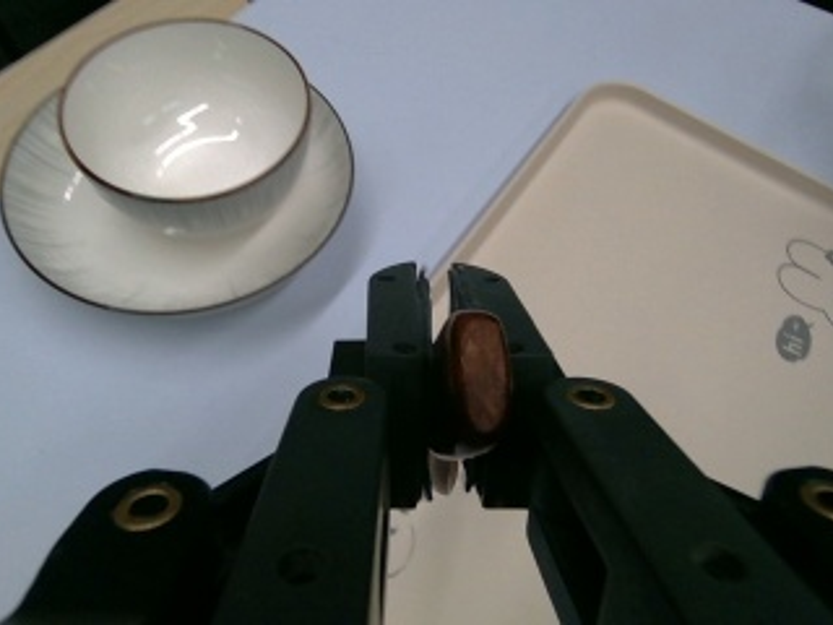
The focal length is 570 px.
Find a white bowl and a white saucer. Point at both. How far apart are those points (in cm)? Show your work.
White bowl: at (183, 108), depth ≈ 29.8 cm
White saucer: at (121, 266), depth ≈ 29.3 cm
Offset across the image ≈ 9.0 cm
Depth offset = 29.8 - 29.3 = 0.5 cm
Total distance = √(offset across the image² + depth offset²) = √(9.0² + 0.5²) = 9.0 cm
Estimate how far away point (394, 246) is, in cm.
32.1
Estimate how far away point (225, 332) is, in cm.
28.8
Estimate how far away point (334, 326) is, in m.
0.30
